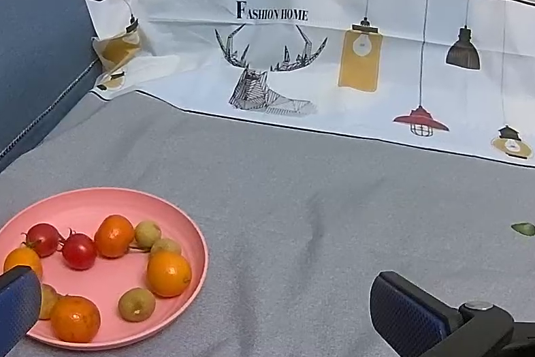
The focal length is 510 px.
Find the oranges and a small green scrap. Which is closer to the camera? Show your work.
Oranges: at (169, 273), depth ≈ 41.1 cm
Small green scrap: at (523, 229), depth ≈ 48.8 cm
Comparison: 41.1 < 48.8
Closer to the camera: oranges
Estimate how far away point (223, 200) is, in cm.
54.8
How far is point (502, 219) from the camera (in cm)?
50.4
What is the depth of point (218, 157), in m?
0.617
